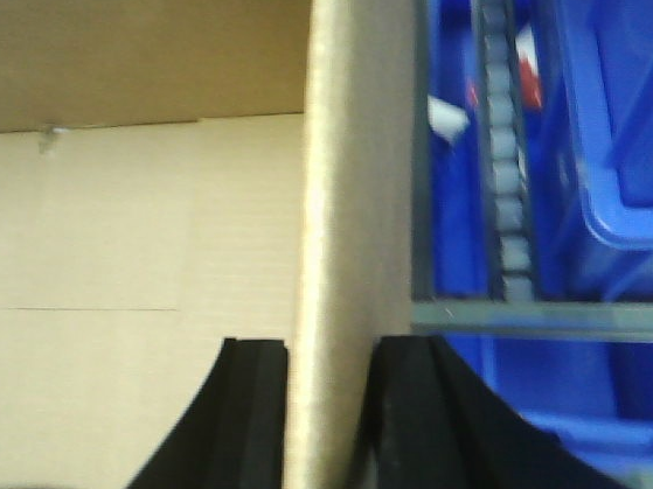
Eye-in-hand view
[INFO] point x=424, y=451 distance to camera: 8.0 centimeters.
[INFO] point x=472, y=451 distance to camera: 7.9 centimeters.
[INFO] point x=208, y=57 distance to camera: 28.9 centimeters.
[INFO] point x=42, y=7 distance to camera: 25.7 centimeters.
